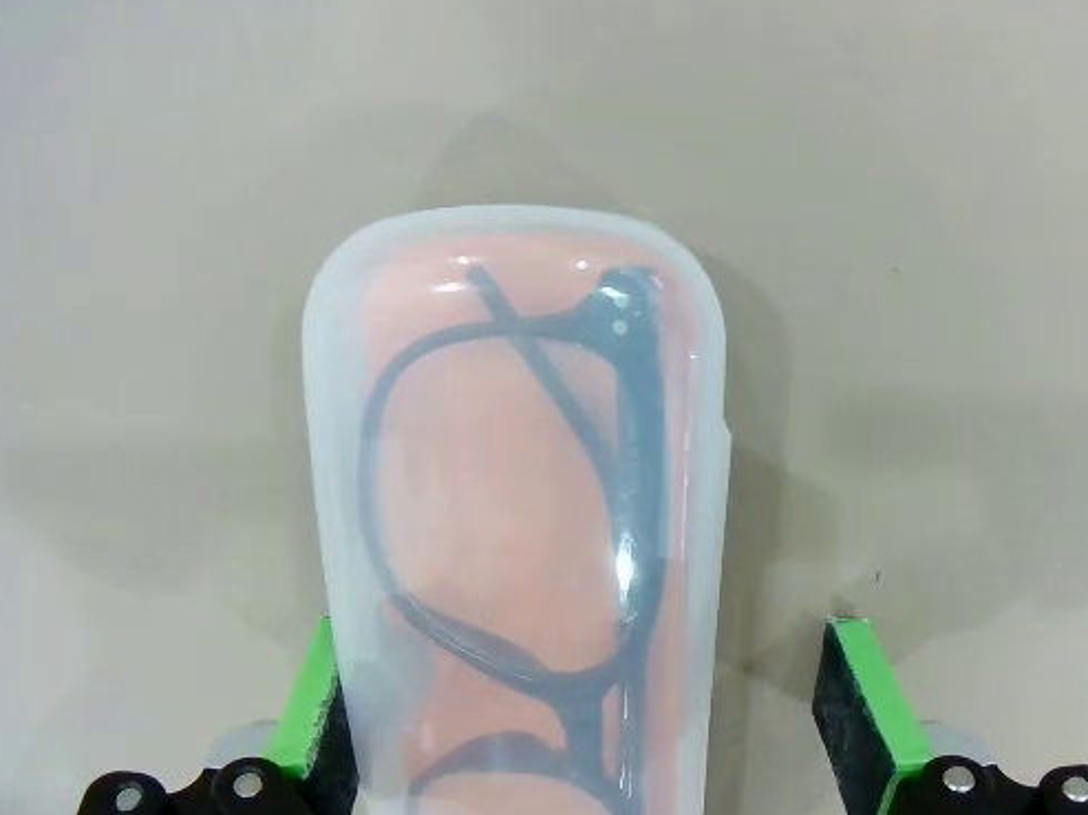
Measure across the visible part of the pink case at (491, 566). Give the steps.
Actual size ≈ 6.2 cm
Edges: (325, 582), (720, 546)
Apparent size = √((720 − 325)² + (582 − 546)²) = 397 px
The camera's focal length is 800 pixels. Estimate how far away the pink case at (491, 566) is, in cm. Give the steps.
Distance = focal length × actual size ÷ apparent size = 800 × 6.2 ÷ 397 = 12.5 cm
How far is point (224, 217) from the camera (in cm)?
12.6
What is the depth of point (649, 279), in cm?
11.4
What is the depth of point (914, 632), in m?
0.149
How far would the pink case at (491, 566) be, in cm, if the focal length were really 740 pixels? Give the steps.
Distance = focal length × actual size ÷ apparent size = 740 × 6.2 ÷ 397 = 11.6 cm
